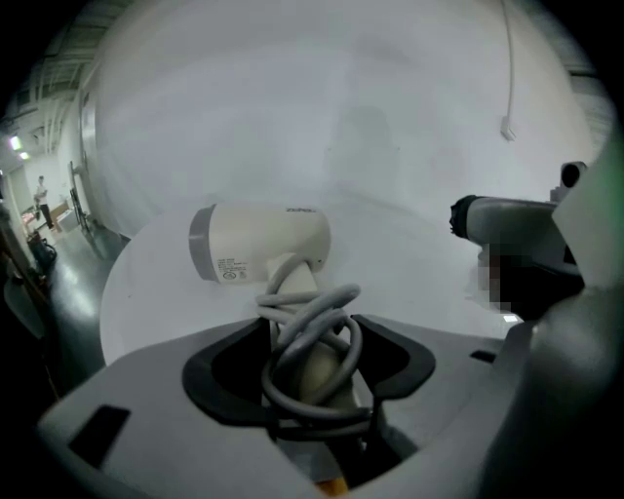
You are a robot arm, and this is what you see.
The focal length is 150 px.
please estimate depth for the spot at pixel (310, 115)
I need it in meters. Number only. 0.426
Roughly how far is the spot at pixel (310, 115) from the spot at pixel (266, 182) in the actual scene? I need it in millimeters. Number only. 321
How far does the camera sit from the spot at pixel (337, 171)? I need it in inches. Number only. 20.7
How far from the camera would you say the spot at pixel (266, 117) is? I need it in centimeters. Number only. 44.3
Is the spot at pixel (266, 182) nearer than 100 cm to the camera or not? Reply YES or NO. YES.
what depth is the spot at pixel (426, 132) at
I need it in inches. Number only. 14.9
